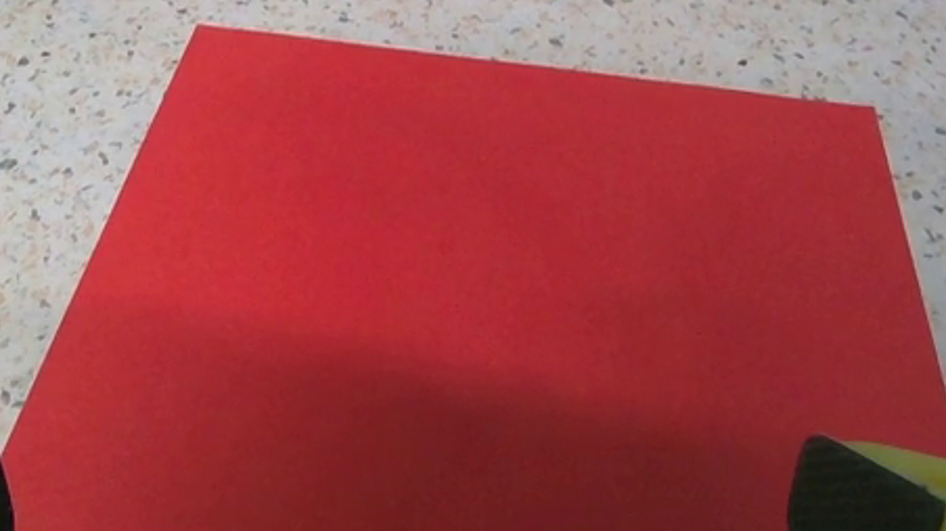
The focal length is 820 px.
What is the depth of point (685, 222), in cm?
20.5
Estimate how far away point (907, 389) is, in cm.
17.9
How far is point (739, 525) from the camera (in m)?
0.161
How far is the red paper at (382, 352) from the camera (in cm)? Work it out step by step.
Physical size ≈ 19.9 cm
Edges: (51, 352), (932, 352)
Size in pixels = 932 − 51 = 881 px
Distance = focal length × physical size / size in pixels = 820 × 19.9 / 881 = 18.5 cm
